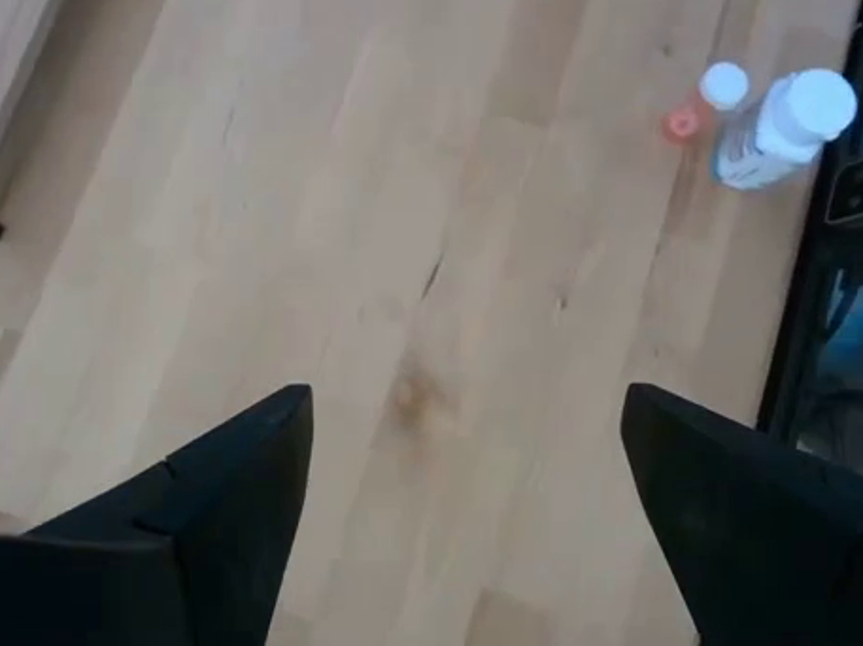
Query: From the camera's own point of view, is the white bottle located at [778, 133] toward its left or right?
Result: right
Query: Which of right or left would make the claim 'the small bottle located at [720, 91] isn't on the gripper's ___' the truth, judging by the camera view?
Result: left
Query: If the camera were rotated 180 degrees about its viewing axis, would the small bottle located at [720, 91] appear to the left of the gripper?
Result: yes
